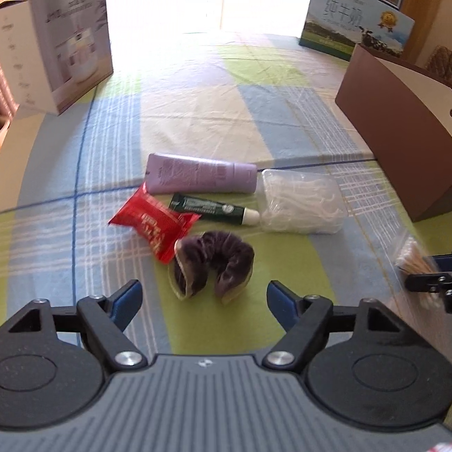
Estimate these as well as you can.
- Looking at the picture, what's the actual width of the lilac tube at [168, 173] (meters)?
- 0.03 m
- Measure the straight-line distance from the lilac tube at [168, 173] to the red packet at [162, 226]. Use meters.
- 0.07 m
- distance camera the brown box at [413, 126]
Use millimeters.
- 224 mm
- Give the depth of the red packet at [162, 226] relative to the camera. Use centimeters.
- 21 cm
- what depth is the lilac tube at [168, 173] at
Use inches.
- 10 in
